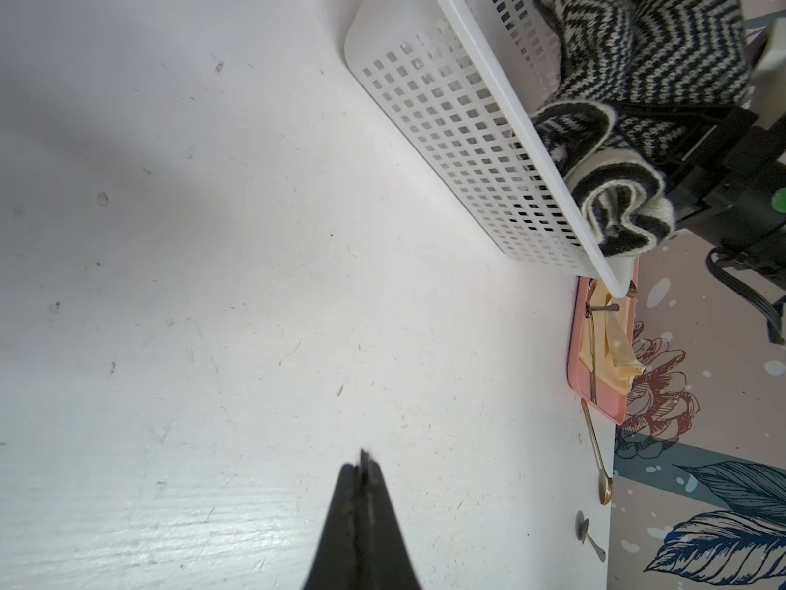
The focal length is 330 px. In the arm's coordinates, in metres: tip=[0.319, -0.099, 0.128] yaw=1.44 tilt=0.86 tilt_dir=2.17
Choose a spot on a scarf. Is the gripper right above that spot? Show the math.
Scarf: pixel (652, 76)
Going straight down, the gripper lands at: (222, 398)
Gap right in the image ≈ 0.260 m
Gap up in the image ≈ 0.206 m
Image right, in the arm's axes = (cos(yaw), sin(yaw)) = (cos(1.44), sin(1.44)) = (0.130, 0.991)
Image up, in the arm's axes = (-sin(yaw), cos(yaw)) = (-0.991, 0.130)
Move = gap right × image right + gap up × image up = 0.260 × (0.130, 0.991) + 0.206 × (-0.991, 0.130) = (-0.170, 0.284) m
Goal = tip + move = (0.319, -0.099) + (-0.170, 0.284) = (0.149, 0.185) m
Distance to move = √((-0.170)² + 0.284²) = 0.331 m
Lined up (within 0.02 m)? 0.331 ≥ 0.02, so no
